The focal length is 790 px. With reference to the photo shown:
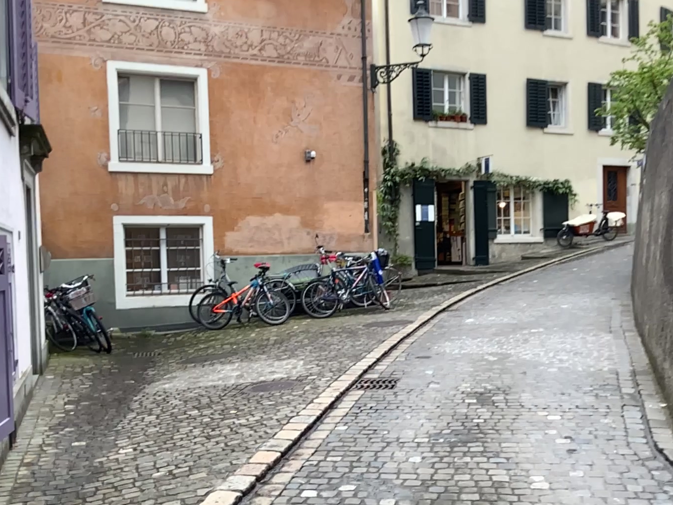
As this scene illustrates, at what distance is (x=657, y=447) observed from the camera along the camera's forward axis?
180 inches

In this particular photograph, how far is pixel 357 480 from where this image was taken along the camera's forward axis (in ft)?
13.9

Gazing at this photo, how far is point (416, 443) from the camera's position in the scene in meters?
4.88

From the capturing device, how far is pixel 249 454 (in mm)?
4726

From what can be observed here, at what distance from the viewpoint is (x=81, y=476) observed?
15.1 feet

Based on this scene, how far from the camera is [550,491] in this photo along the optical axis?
3924 millimetres
